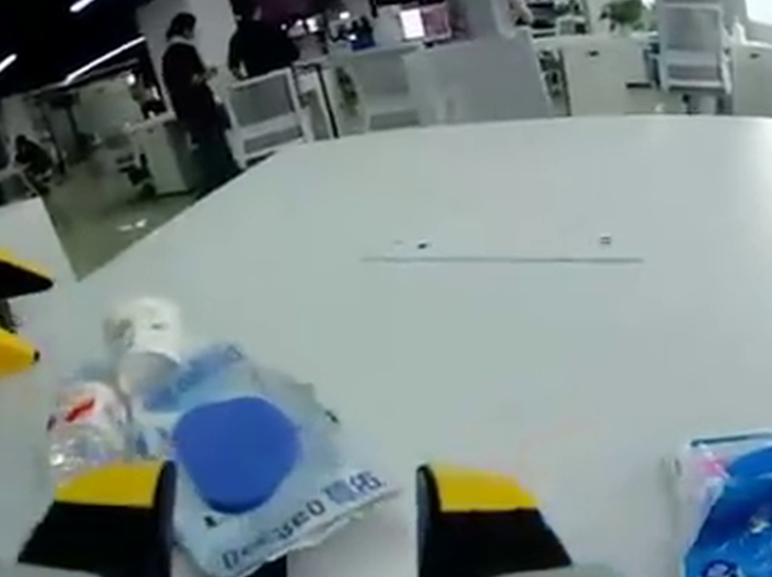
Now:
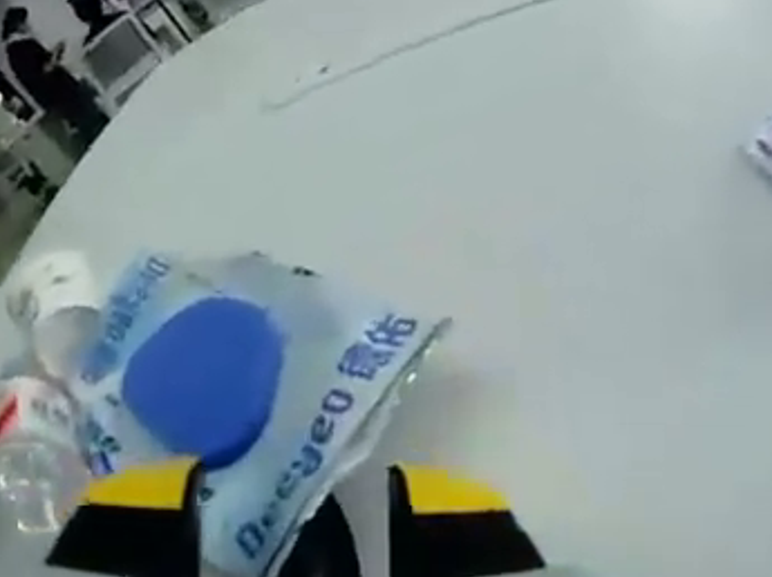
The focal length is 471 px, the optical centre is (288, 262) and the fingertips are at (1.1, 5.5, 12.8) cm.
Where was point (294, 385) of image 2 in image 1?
[293, 486]
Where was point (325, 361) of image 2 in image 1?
[319, 481]
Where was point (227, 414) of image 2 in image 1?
[242, 483]
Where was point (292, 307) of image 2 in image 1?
[313, 436]
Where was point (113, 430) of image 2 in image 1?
[155, 452]
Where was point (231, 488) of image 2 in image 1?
[228, 526]
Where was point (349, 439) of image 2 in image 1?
[312, 530]
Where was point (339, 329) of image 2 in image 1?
[336, 465]
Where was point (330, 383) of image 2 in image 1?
[315, 495]
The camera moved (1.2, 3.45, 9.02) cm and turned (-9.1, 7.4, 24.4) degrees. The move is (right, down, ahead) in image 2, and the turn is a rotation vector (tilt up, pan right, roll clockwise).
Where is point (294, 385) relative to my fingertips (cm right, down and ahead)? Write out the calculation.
In image 1: (293, 486)
Lens distortion: too large to triangulate
Depth ≈ 16.2 cm
Right of the camera ≈ 0.2 cm
Down from the camera ≈ 4.4 cm
Offset = (right, down, depth) - fingertips = (0.2, 4.4, 16.2) - (1.1, 5.5, 12.8) = (-0.9, -1.1, 3.4) cm
Between the fingers? no
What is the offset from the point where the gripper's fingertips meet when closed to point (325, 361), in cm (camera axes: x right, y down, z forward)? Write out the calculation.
In image 1: (319, 481)
Lens distortion: too large to triangulate
Depth ≈ 15.3 cm
Right of the camera = (x - centre x) · depth / focal length = (325 - 288) · 15.3 / 471 = 1.2 cm
Down from the camera = (y - centre y) · depth / focal length = (361 - 262) · 15.3 / 471 = 3.2 cm
Offset = (right, down, depth) - fingertips = (1.2, 3.2, 15.3) - (1.1, 5.5, 12.8) = (0.1, -2.3, 2.5) cm
Between the fingers? no
